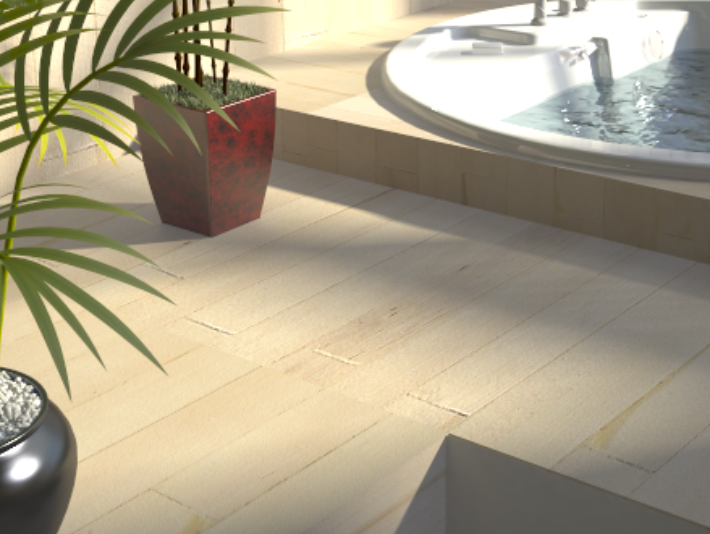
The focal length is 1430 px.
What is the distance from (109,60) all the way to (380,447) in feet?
4.97

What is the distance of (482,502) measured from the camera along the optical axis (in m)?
2.06

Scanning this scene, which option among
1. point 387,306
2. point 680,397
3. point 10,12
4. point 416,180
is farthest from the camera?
point 416,180

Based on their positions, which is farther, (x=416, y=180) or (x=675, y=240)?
(x=416, y=180)

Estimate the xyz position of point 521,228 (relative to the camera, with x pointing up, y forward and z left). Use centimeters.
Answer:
(8, 282, -33)

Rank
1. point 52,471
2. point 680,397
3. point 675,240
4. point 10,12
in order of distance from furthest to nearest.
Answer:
1. point 675,240
2. point 680,397
3. point 52,471
4. point 10,12

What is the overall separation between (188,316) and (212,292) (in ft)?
0.36

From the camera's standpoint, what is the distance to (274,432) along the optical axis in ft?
6.80

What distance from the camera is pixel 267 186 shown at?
3.08 metres

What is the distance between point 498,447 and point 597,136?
56.9 inches

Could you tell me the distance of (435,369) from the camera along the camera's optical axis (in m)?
2.25

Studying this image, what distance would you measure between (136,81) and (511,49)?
2.29 metres

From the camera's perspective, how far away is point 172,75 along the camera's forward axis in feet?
4.91

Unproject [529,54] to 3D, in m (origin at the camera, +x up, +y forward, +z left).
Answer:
(0.54, 3.61, -0.44)

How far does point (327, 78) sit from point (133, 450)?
5.20 feet

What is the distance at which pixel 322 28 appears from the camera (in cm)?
379

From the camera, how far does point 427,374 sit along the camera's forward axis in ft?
7.34

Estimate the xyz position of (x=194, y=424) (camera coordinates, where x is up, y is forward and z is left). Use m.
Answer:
(-0.23, 2.10, 0.23)

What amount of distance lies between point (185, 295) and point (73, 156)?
80 centimetres

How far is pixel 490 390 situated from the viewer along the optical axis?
2184mm

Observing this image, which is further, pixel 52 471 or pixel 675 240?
pixel 675 240

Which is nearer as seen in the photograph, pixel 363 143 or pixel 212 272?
pixel 212 272

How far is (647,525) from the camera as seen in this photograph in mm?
1884
